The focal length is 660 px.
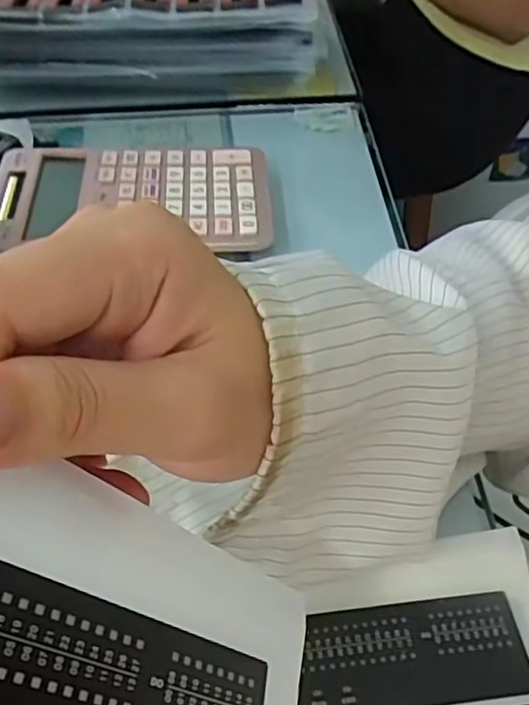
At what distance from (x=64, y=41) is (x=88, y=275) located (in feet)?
1.50

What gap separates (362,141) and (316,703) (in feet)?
1.36

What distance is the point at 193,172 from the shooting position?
458mm

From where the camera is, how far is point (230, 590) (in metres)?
0.16

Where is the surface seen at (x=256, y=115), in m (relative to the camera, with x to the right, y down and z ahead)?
(-0.007, -0.188, 0.548)

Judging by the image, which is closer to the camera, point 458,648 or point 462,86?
point 458,648

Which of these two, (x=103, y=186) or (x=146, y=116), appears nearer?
(x=103, y=186)

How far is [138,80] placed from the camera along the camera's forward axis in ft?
1.78

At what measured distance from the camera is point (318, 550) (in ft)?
0.71

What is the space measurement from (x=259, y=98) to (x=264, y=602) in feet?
1.52

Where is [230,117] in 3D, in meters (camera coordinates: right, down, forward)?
(-0.027, -0.184, 0.541)

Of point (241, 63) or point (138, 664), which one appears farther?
point (241, 63)

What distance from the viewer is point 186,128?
0.54 metres

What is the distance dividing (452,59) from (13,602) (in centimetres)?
103.3

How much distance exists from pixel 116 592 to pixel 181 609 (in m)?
0.02

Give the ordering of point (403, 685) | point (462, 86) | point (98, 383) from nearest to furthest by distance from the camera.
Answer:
point (98, 383)
point (403, 685)
point (462, 86)

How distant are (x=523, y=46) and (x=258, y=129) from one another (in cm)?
52.1

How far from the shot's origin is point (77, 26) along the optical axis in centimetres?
51.5

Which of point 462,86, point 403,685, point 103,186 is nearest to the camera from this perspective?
point 403,685

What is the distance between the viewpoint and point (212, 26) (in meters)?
0.52

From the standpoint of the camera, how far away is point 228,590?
161mm

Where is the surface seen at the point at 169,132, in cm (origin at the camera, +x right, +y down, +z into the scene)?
(-7.4, -17.1, 53.6)

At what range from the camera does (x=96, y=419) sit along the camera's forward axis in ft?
0.44
